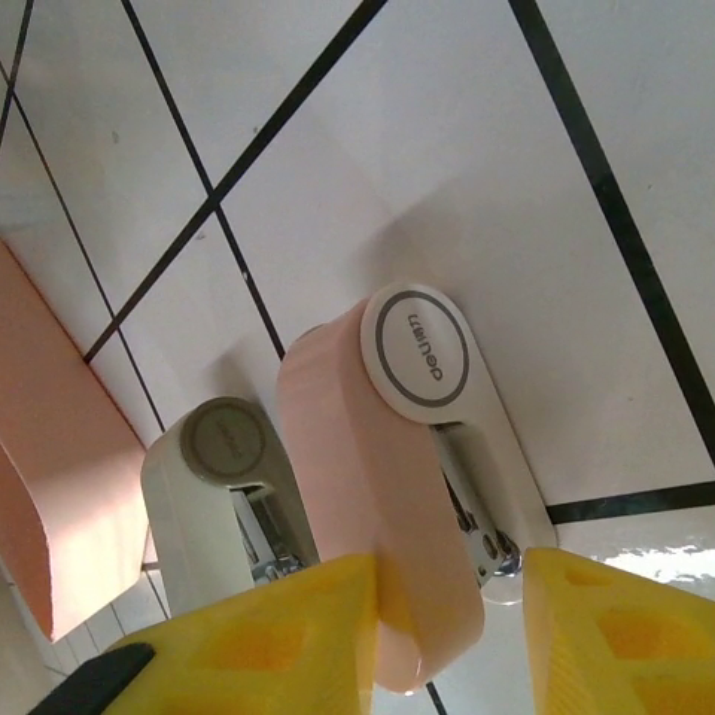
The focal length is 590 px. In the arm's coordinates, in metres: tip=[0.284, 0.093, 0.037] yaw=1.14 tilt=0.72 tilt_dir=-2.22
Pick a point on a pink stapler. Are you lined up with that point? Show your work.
Pink stapler: at (349, 477)
Going straight down, the gripper lands at: (458, 575)
Offset right in the image ≈ -0.017 m
Offset up in the image ≈ 0.014 m
Image right, in the arm's axes = (cos(yaw), sin(yaw)) = (cos(1.14), sin(1.14)) = (0.418, 0.909)
Image up, in the arm's axes = (-sin(yaw), cos(yaw)) = (-0.909, 0.418)
Move = offset right × image right + offset up × image up = -0.017 × (0.418, 0.909) + 0.014 × (-0.909, 0.418) = (-0.020, -0.010) m
New position = tip + move = (0.284, 0.093) + (-0.020, -0.010) = (0.264, 0.083) m
Length of the move = √((-0.020)² + (-0.010)²) = 0.022 m
Lined up (within 0.02 m)? 0.022 ≥ 0.02, so no
